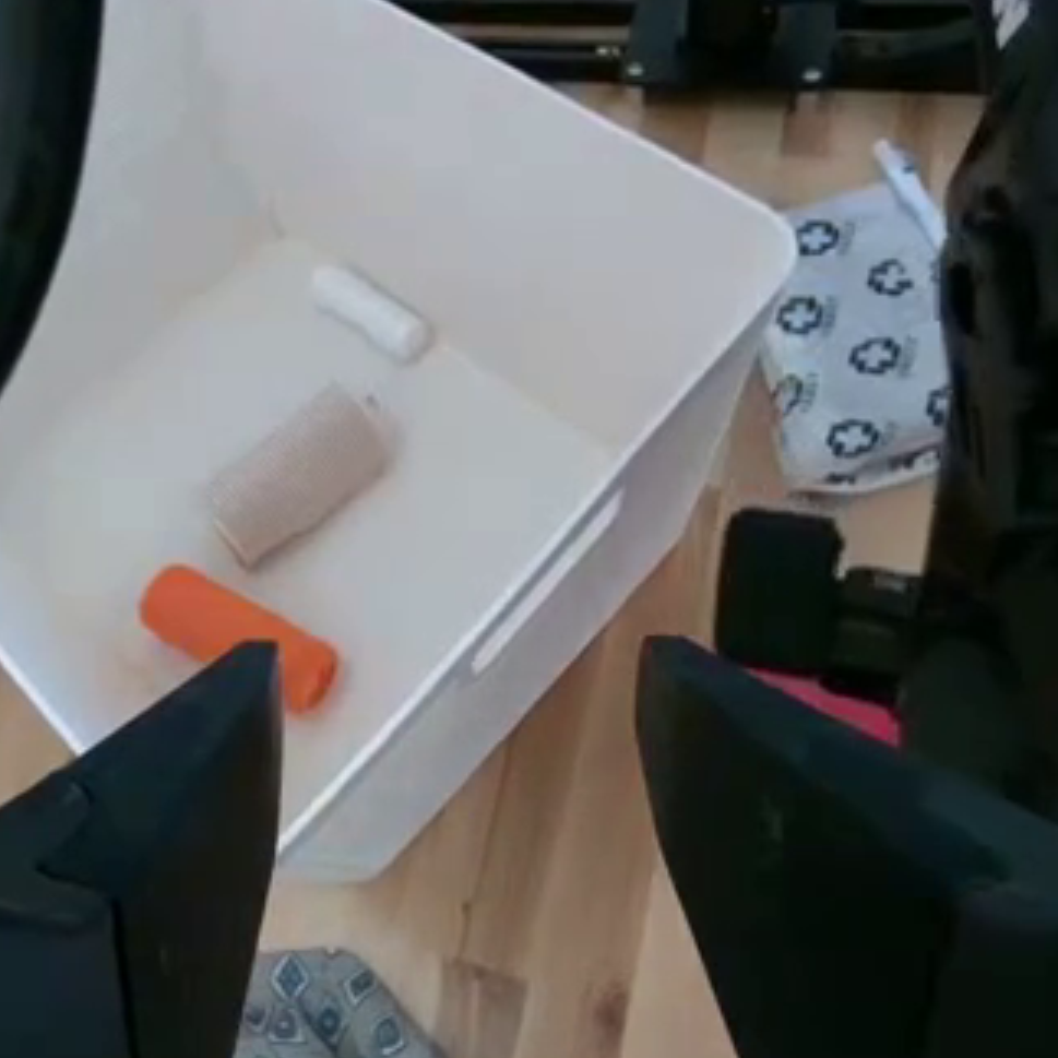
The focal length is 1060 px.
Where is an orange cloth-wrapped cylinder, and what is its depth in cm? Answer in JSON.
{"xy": [201, 617], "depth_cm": 55.2}
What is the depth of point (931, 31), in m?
0.647
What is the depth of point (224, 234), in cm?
64.7
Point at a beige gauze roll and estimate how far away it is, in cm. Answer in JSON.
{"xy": [286, 486], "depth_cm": 57.0}
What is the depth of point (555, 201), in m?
0.477
